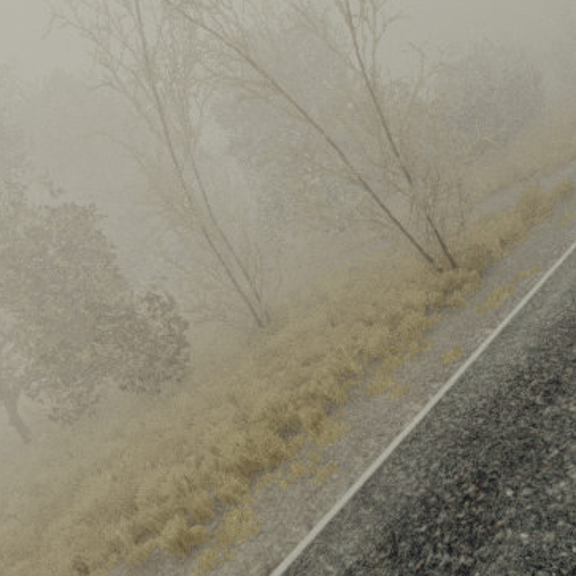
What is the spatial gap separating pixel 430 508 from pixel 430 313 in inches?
233

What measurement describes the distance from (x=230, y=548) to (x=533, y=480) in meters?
4.17

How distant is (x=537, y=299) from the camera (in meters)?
8.10

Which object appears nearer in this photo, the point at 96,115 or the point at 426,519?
the point at 426,519

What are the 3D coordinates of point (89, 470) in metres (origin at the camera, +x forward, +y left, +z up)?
(13.34, 4.49, -4.17)

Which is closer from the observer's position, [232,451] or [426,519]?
[426,519]

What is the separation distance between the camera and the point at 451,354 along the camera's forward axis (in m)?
8.26

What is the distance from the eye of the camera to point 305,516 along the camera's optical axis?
680 centimetres

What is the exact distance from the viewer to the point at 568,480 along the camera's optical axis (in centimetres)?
445

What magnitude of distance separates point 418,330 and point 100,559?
639 cm

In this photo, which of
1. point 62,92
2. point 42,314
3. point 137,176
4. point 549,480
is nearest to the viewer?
point 549,480

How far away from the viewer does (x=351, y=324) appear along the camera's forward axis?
493 inches

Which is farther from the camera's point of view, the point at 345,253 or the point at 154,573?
the point at 345,253

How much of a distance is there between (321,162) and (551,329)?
24.0 meters

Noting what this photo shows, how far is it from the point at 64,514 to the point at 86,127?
23.8 m

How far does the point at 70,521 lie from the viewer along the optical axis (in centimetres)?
1072

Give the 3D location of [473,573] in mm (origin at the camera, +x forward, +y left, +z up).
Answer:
(4255, -1546, -2309)

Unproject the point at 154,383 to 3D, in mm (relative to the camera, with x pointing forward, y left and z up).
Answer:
(15799, 3677, -2634)

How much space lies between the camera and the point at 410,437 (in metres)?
6.70

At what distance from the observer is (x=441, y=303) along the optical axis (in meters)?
10.7

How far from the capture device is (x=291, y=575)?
18.8 ft

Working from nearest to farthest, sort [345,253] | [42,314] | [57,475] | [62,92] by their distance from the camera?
1. [57,475]
2. [42,314]
3. [345,253]
4. [62,92]
